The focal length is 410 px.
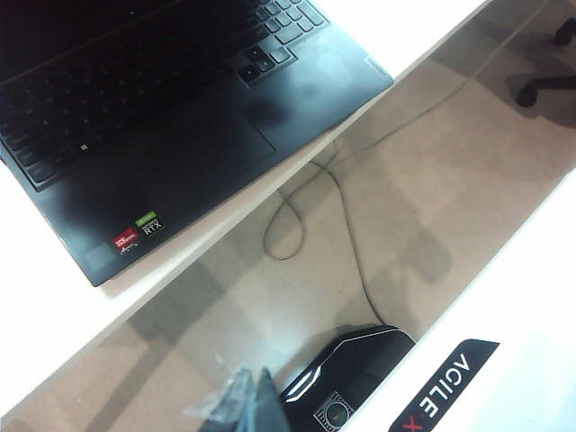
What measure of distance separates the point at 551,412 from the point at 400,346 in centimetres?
71.7

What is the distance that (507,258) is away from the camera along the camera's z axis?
407 millimetres

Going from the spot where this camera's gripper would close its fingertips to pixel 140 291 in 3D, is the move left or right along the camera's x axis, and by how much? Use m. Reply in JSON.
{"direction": "left", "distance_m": 0.120}

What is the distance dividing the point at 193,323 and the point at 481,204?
93.7 centimetres

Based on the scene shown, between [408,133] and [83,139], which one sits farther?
[408,133]

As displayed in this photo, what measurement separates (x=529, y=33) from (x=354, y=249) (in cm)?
118.0

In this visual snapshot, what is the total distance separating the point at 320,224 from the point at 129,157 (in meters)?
0.86

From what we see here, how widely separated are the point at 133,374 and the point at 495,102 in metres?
1.43

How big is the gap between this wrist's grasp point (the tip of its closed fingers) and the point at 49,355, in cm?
29.3

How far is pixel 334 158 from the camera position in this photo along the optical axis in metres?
1.28

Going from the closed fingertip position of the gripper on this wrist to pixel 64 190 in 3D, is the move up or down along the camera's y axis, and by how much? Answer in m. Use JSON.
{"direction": "up", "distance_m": 0.061}

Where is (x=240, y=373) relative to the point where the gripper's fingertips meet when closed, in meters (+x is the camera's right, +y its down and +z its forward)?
(-0.128, 0.355, 0.932)

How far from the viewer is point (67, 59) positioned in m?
0.39

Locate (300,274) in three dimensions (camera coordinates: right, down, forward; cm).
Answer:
(1.2, 15.9, 113.7)

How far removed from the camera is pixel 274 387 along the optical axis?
102.5 centimetres

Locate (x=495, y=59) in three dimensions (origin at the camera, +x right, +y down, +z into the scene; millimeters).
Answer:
(744, -586, 1531)

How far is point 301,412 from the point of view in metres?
0.97

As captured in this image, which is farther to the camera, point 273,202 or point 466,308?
point 273,202

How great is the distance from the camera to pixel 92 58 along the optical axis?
399 mm

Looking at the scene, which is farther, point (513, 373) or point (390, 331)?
point (390, 331)

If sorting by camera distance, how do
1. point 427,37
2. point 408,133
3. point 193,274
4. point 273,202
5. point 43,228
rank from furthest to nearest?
1. point 408,133
2. point 273,202
3. point 193,274
4. point 427,37
5. point 43,228

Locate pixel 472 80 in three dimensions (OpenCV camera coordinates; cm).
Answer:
(63.6, -49.3, 148.1)

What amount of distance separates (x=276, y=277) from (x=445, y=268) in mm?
497

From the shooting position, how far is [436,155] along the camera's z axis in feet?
4.40

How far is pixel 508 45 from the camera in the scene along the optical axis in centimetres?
156.6

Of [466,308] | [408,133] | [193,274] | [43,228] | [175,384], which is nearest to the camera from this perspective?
[43,228]

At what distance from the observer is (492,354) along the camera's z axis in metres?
0.37
